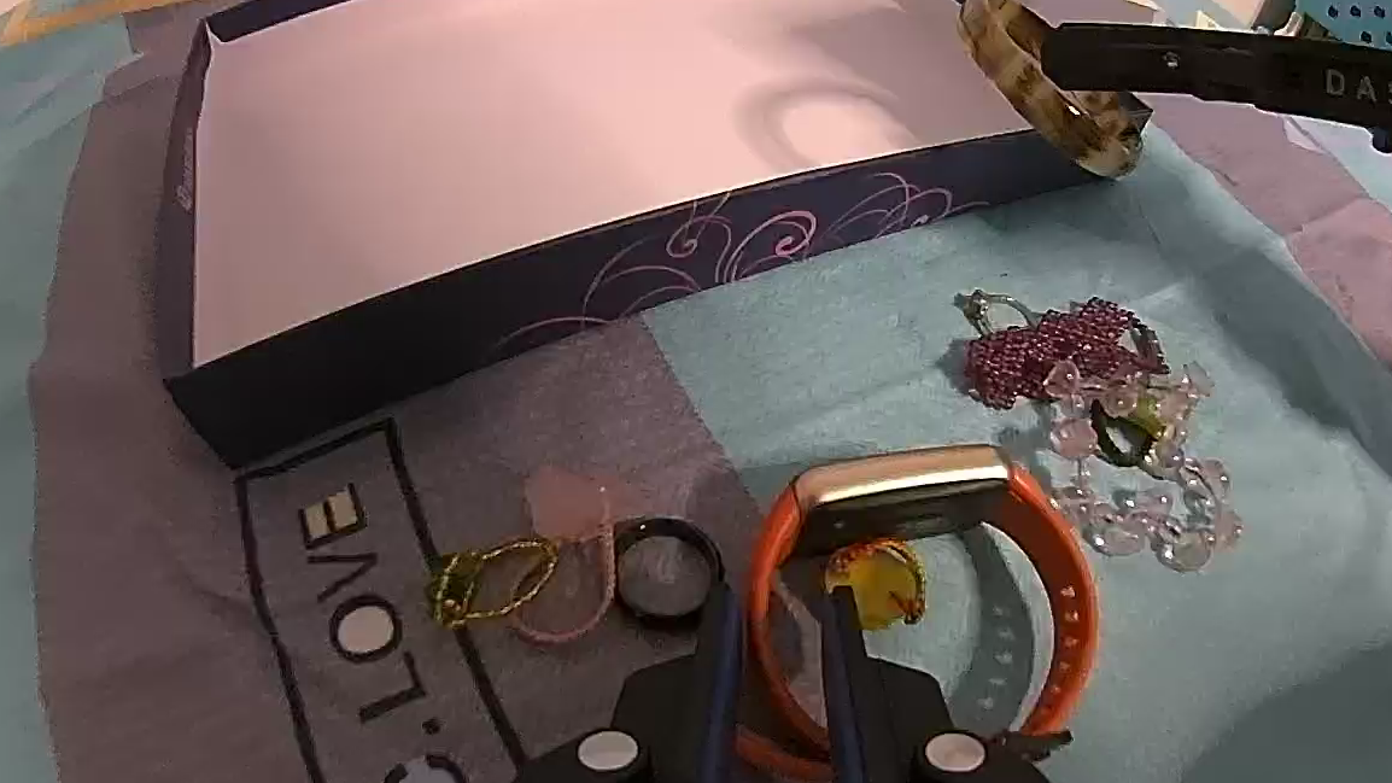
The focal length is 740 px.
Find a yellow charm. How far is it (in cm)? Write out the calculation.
Position in the image: (881, 573)
Edge pixels: (868, 541), (883, 628)
Span in the image = sqrt((883 - 868)^2 + (628 - 541)^2) = 88 px
Physical span: about 1.7 cm
Distance = focal length * physical span / span in the image = 740 * 1.7 / 88 = 14.3 cm
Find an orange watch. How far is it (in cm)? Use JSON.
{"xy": [928, 491], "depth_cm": 13.3}
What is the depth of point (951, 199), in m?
0.20
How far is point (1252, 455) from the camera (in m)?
0.18
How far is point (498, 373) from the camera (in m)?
0.16
